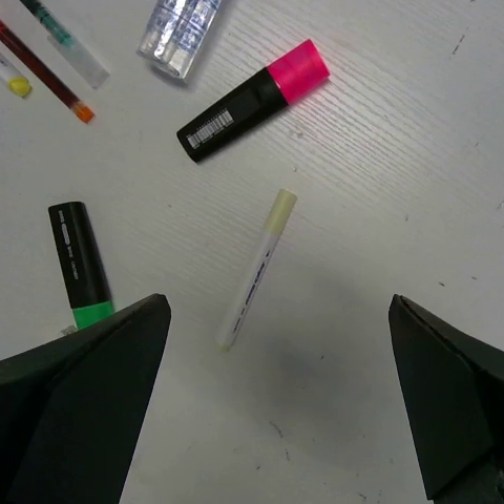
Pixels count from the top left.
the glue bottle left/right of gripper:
left
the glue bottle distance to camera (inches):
9.7
